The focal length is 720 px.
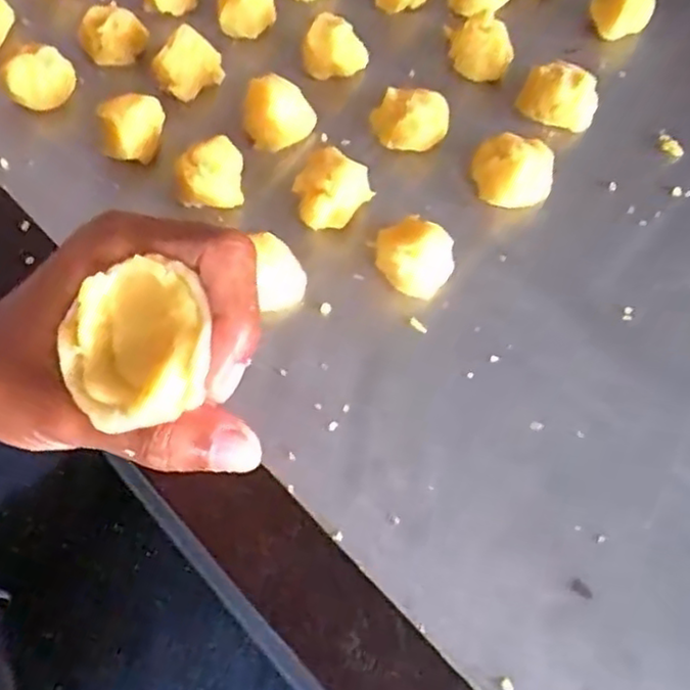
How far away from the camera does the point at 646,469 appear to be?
283mm

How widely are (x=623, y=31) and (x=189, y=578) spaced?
0.367 metres

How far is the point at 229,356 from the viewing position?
19.5 cm

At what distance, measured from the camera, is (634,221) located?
1.114ft

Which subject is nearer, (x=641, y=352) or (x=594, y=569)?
(x=594, y=569)

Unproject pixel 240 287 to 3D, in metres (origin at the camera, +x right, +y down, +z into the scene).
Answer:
(-0.028, -0.015, 0.195)

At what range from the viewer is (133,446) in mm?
195

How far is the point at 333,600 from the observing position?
0.805 feet

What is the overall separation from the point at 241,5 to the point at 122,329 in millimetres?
242

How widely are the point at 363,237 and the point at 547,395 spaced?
0.345 ft

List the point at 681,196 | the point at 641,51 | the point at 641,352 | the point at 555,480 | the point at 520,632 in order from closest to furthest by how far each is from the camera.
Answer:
the point at 520,632, the point at 555,480, the point at 641,352, the point at 681,196, the point at 641,51

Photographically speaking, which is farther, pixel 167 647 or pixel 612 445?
pixel 167 647

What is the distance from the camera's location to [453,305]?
1.033ft

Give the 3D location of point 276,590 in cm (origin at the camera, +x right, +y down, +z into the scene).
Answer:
(-2.4, 8.4, 24.7)

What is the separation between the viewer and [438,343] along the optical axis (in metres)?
0.304

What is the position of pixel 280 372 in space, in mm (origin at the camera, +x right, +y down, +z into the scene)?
(-26, 11, 293)

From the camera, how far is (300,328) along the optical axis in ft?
1.004

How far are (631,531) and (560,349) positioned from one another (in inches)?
3.09

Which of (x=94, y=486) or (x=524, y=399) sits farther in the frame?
(x=94, y=486)

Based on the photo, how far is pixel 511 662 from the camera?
9.64 inches

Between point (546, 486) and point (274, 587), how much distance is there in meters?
0.109

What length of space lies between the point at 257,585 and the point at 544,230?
0.203 m

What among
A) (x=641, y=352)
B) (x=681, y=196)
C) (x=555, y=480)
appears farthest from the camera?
(x=681, y=196)
